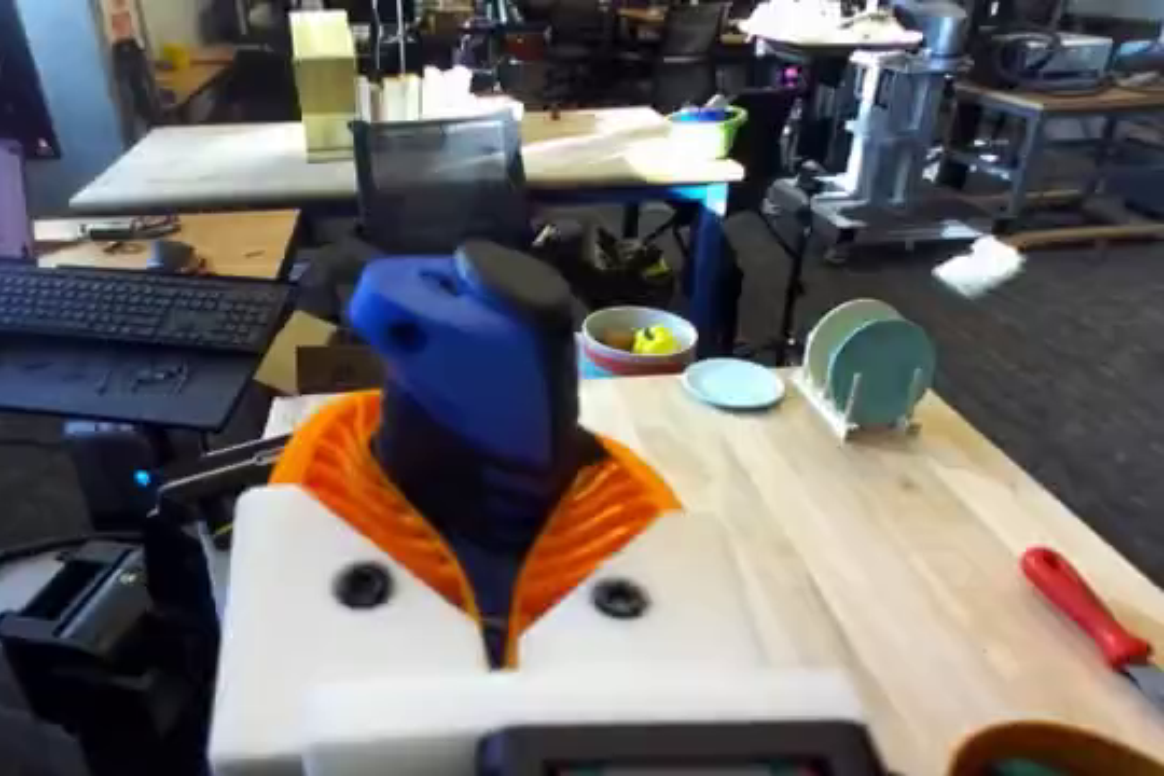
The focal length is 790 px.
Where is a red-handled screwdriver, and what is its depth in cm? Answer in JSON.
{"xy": [1083, 611], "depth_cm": 58.6}
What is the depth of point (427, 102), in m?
2.470
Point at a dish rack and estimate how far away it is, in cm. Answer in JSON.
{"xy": [863, 367], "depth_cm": 81.4}
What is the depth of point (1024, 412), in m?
2.631
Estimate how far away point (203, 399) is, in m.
0.942
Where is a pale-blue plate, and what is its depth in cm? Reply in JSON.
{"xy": [733, 384], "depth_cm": 93.1}
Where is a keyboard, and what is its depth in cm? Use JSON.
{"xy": [132, 307], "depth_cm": 105.8}
